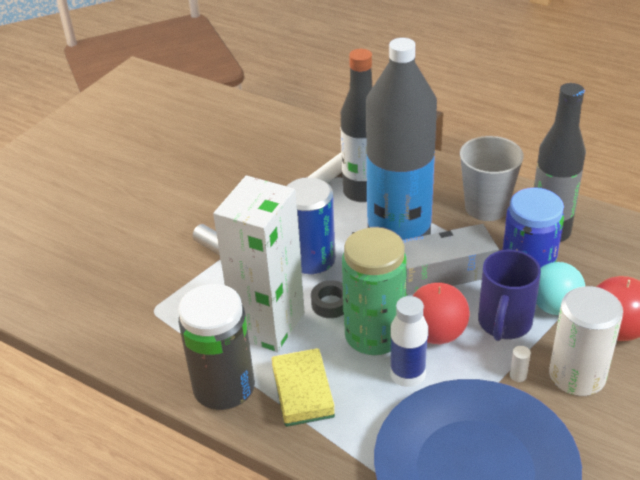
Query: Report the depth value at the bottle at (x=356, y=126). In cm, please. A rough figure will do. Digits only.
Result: 128
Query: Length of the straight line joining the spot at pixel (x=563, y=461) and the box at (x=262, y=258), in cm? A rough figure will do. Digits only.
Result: 40
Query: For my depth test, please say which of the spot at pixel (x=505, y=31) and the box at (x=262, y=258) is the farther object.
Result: spot at pixel (x=505, y=31)
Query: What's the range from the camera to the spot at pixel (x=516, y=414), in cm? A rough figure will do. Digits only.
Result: 105
